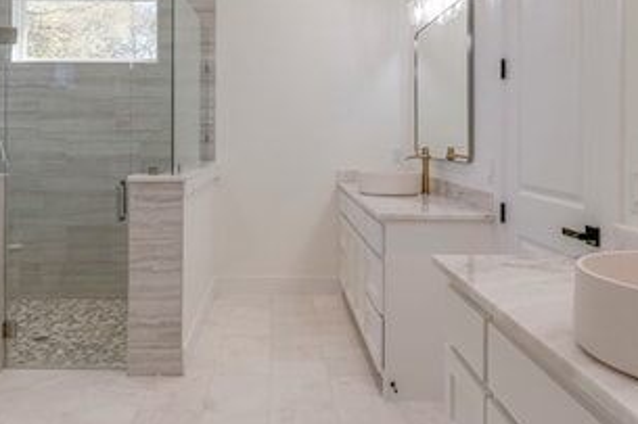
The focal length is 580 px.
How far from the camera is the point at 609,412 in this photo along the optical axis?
2.89 feet

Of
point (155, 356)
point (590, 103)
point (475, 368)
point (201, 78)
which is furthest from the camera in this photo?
point (201, 78)

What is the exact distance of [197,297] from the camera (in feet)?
11.9

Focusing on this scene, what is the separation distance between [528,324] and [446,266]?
51 centimetres

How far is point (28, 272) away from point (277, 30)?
7.82ft

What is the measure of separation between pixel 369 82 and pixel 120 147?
2.00 meters

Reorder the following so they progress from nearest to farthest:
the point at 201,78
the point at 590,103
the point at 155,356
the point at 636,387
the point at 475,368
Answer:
the point at 636,387, the point at 475,368, the point at 590,103, the point at 155,356, the point at 201,78

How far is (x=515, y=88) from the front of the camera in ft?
8.04

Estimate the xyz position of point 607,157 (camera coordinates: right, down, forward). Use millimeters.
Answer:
(842, -170, 1773)

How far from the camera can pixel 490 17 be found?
8.72 ft

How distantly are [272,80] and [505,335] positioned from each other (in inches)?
132

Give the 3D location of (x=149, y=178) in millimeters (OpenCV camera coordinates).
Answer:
(-889, -182, 2983)

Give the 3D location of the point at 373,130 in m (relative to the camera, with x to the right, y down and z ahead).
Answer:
(0.40, -0.64, 4.43)

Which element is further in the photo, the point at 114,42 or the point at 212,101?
the point at 212,101

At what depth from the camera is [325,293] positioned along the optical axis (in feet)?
14.8

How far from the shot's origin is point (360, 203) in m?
3.34

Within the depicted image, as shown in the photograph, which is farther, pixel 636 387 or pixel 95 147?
pixel 95 147

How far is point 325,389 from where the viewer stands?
2937 millimetres

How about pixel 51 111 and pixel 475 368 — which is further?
pixel 51 111

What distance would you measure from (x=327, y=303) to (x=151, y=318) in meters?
1.57

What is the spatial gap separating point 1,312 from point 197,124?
5.55 ft

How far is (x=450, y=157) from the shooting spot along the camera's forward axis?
3239 millimetres

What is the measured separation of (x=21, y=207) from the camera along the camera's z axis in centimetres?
318
